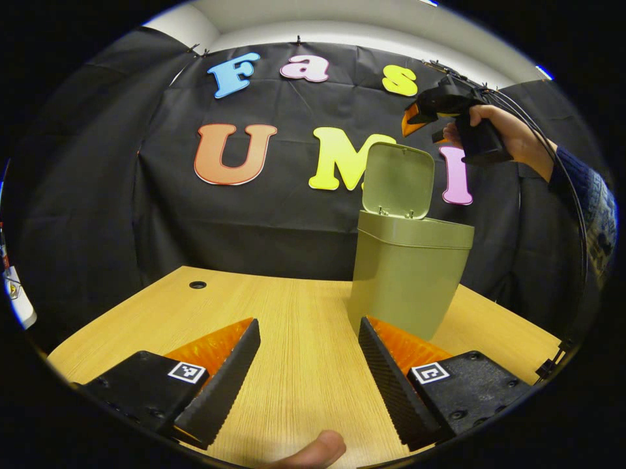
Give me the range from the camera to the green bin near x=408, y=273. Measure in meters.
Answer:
approximately 0.270 m
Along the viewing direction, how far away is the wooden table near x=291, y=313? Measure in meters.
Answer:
approximately 0.415 m
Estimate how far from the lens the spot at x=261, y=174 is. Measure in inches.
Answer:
approximately 26.5 in
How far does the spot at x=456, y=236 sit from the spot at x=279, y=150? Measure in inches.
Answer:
approximately 25.1 in
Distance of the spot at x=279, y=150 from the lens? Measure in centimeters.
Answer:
approximately 68.1 cm
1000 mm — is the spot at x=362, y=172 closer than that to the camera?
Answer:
yep
